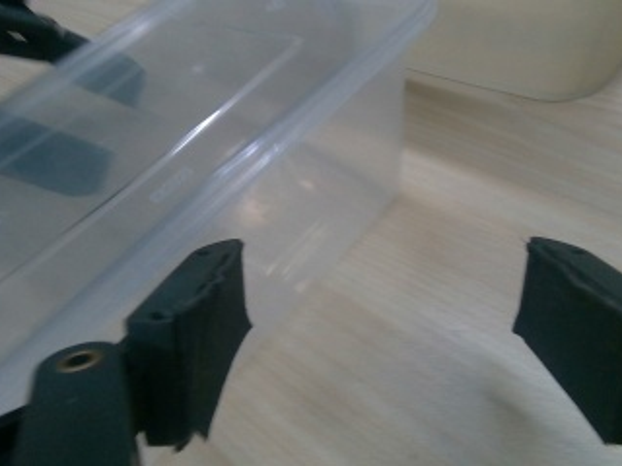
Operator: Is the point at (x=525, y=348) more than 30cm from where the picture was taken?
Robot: no
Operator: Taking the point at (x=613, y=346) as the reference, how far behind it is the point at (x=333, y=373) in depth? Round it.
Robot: About 7cm further away.
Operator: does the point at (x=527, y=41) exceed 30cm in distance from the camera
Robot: no
